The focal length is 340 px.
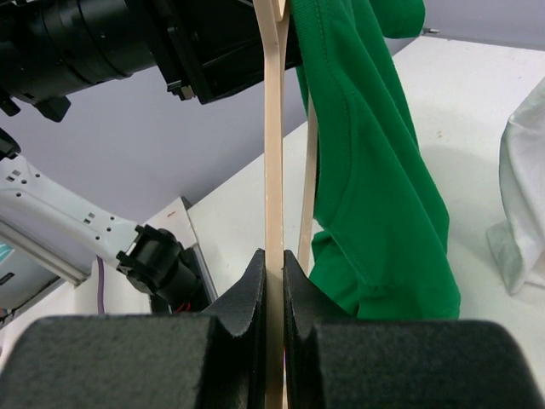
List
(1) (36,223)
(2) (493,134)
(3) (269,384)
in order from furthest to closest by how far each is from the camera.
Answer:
(1) (36,223), (2) (493,134), (3) (269,384)

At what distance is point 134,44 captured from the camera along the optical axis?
201 mm

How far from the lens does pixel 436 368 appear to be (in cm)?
3.1

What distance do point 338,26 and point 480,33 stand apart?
71.6 cm

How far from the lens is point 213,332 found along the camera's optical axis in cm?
3.8

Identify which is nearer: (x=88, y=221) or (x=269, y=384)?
(x=269, y=384)

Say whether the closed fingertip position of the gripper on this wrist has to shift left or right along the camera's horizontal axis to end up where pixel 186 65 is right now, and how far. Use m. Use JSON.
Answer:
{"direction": "left", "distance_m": 0.055}

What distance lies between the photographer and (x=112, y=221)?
483 millimetres

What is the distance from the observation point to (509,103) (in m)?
0.529

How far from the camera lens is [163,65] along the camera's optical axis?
0.664 feet

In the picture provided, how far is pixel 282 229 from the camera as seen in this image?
0.126 meters

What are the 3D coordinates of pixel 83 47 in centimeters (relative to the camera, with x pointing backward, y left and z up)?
(-20.1, 11.9, 9.9)

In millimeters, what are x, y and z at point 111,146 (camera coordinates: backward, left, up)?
(-693, 349, 132)

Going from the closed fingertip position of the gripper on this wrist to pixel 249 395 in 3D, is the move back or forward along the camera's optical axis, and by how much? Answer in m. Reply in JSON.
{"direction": "back", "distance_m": 0.084}

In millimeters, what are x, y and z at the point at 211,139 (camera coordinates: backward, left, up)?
(-771, 156, 162)

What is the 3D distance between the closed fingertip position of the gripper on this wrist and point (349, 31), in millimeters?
116

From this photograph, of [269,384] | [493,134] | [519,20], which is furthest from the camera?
[519,20]

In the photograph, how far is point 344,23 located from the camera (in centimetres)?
16.8

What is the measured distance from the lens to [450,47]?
70.7 cm

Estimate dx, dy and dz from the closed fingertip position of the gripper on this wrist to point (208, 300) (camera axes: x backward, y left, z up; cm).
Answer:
(-39.9, 11.5, -13.1)

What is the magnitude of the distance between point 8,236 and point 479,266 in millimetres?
839

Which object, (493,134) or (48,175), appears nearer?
(493,134)

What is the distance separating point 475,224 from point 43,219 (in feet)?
1.868

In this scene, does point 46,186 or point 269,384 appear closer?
point 269,384

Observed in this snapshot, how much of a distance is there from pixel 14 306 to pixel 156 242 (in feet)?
2.363

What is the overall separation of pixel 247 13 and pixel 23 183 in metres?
0.411

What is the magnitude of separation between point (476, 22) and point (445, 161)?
39.7 cm
